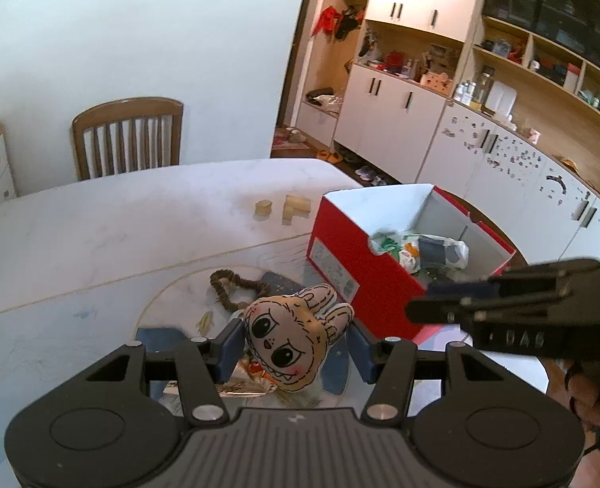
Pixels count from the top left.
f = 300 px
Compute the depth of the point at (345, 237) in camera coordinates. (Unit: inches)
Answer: 14.6
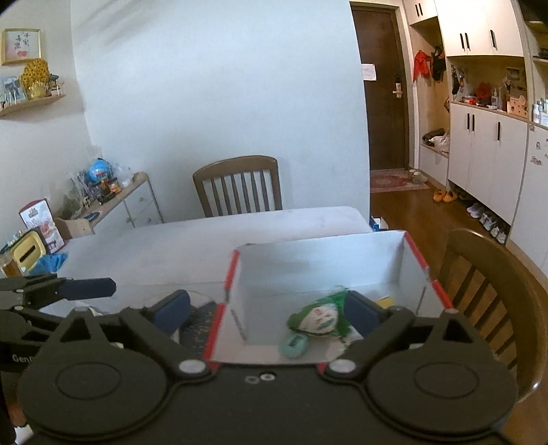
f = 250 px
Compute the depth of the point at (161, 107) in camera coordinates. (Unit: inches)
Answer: 47.0
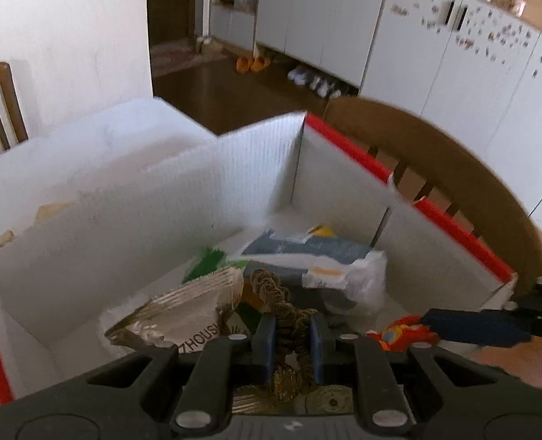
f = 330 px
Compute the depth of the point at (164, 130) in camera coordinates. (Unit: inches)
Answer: 16.8
